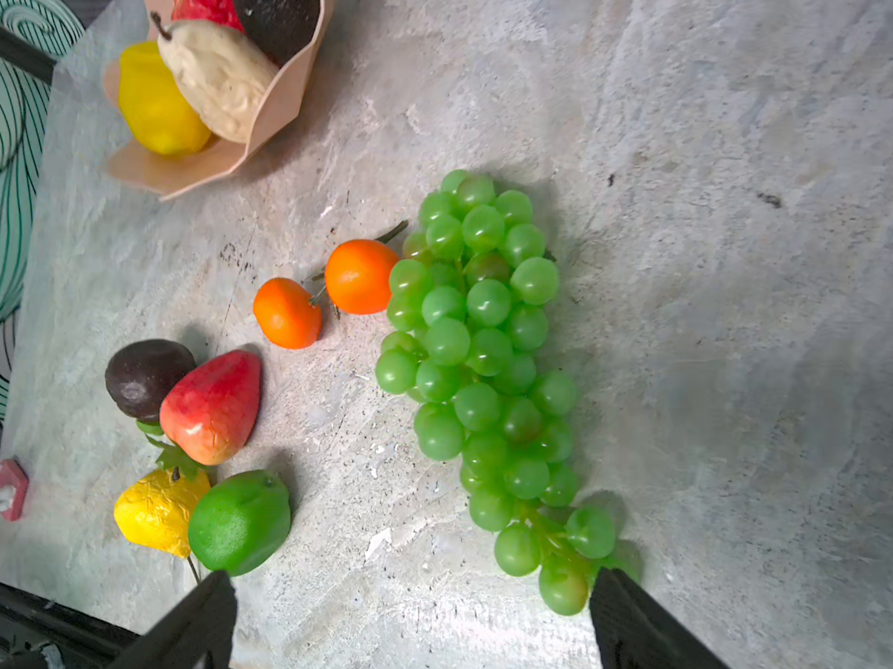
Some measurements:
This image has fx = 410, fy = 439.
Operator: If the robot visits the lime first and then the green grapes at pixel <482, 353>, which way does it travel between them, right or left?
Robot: Right.
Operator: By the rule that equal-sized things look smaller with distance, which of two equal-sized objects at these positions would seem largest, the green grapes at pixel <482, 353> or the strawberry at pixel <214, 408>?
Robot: The green grapes.
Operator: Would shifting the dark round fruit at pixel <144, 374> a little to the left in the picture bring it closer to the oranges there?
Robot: No.
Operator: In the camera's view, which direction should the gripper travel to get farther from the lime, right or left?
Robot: Right.
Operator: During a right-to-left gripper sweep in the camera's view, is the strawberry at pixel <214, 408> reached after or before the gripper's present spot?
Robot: After.
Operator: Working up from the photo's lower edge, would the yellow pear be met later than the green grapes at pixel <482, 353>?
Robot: No.
